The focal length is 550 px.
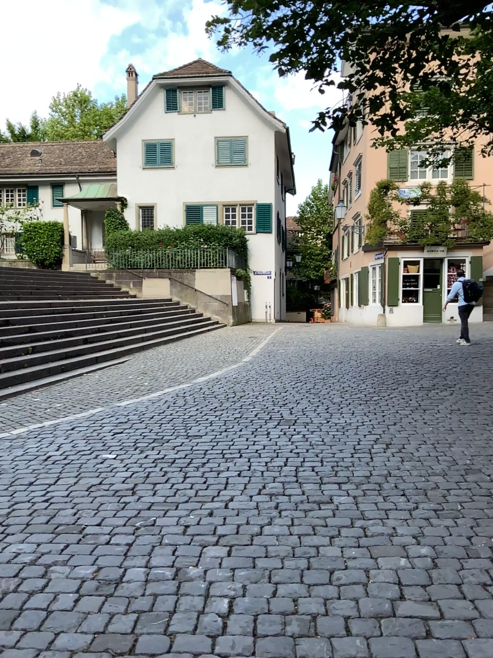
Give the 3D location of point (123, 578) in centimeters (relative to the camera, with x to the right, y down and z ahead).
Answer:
(-62, 125, 272)

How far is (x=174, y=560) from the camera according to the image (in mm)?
2883

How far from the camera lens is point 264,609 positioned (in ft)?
7.98

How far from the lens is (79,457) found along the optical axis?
469 cm

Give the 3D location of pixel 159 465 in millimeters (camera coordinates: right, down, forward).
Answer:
(-722, 1128, 4457)

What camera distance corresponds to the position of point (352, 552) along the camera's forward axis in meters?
2.93

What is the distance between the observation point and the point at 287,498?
3.70 metres

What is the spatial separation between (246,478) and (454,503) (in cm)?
147

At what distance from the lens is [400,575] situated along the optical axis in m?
2.68

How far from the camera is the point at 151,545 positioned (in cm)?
307

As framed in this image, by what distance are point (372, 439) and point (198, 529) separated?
2.20 m

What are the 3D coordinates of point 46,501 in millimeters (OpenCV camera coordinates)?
(-1379, 1192, 3736)

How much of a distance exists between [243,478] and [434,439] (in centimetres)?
182

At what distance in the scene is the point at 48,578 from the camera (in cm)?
275

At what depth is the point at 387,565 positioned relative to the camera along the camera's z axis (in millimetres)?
2781
